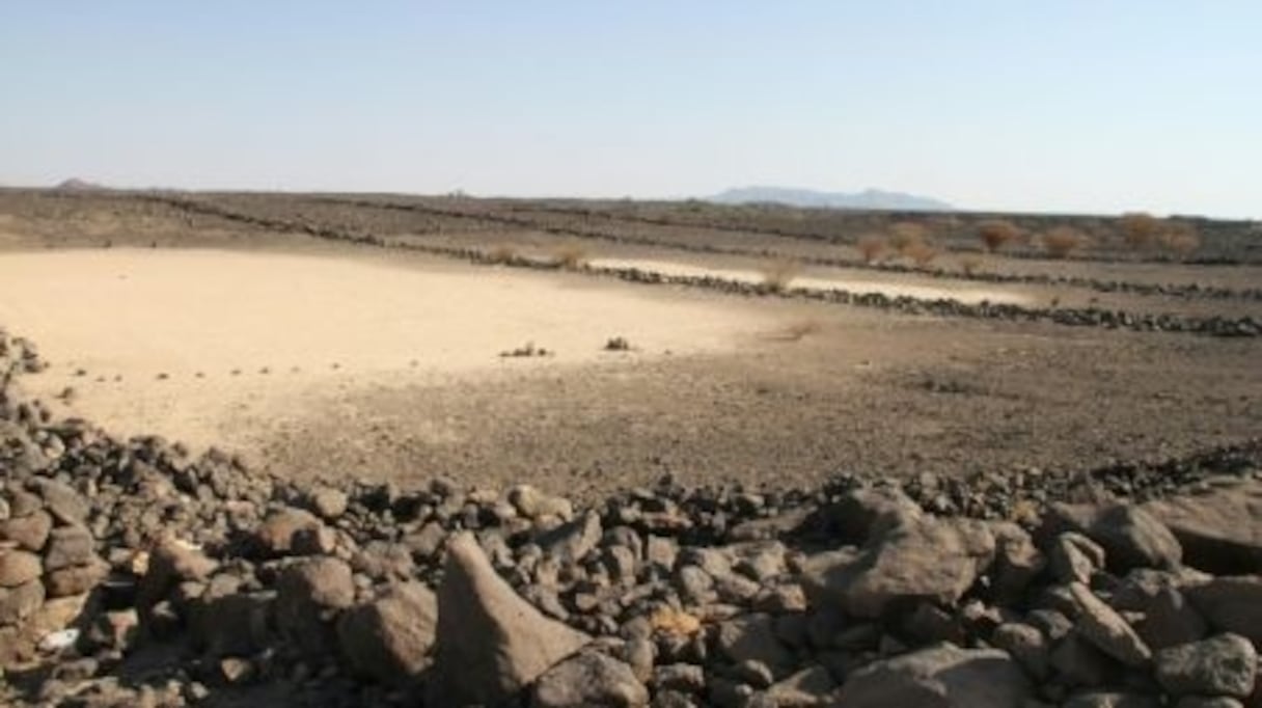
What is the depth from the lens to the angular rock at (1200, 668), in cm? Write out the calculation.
Opposite edges: (1154, 661), (1258, 666)
Actual size across the line of sight ≈ 33.7 cm
Size in the image = √((1258 - 1154)² + (666 - 661)²) = 104 px
Focal length ≈ 1440 px
Distance = focal length × actual size / size in the image = 1440 × 33.7 / 104 = 466.6 cm
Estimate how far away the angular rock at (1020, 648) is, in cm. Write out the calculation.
Opposite edges: (995, 628), (1048, 673)
Actual size across the line of sight ≈ 24.7 cm
Size in the image = √((1048 - 995)² + (673 - 628)²) = 70 px
Distance = focal length × actual size / size in the image = 1440 × 24.7 / 70 = 508.1 cm
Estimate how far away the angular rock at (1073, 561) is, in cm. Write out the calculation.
Opposite edges: (1047, 554), (1105, 554)
Actual size across the line of sight ≈ 23.4 cm
Size in the image = 1105 - 1047 = 58 px
Distance = focal length × actual size / size in the image = 1440 × 23.4 / 58 = 581.0 cm
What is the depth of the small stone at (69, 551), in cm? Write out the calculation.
Opposite edges: (44, 552), (96, 552)
Actual size across the line of sight ≈ 27.4 cm
Size in the image = 96 - 44 = 52 px
Distance = focal length × actual size / size in the image = 1440 × 27.4 / 52 = 758.8 cm
